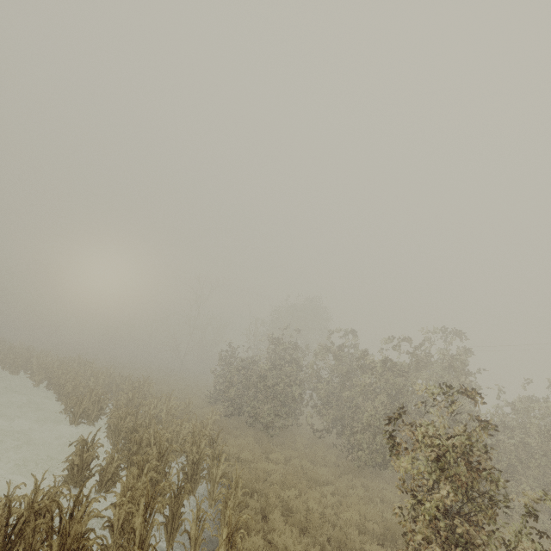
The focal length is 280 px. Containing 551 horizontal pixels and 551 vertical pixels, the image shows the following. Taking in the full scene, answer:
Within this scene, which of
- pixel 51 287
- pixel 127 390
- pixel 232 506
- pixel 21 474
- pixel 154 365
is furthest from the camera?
pixel 51 287

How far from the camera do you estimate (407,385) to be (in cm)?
1324

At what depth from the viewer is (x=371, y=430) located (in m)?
12.5

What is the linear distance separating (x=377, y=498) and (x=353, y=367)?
6.84 m

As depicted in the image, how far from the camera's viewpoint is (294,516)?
26.4 ft

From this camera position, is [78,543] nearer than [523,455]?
Yes

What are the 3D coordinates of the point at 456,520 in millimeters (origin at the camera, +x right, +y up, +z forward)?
(2873, -3883, 4367)

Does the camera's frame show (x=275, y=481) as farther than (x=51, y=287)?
No

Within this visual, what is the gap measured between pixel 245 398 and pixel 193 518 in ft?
36.1

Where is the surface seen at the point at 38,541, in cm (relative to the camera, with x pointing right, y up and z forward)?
(-440, -493, 511)

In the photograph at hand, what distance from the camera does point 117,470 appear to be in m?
8.38

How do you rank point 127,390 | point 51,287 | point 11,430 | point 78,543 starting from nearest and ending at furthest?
point 78,543, point 11,430, point 127,390, point 51,287

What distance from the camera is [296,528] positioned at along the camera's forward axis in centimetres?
739

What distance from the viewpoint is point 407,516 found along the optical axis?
18.3 feet

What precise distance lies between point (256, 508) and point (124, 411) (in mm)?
7023

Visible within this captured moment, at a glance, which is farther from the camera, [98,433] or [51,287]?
[51,287]

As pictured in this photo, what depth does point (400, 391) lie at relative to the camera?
515 inches

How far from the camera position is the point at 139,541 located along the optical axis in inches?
209

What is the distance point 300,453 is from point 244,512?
5.71m

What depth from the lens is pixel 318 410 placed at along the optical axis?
55.2ft

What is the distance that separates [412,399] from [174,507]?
35.2 feet

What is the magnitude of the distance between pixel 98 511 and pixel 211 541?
2930mm
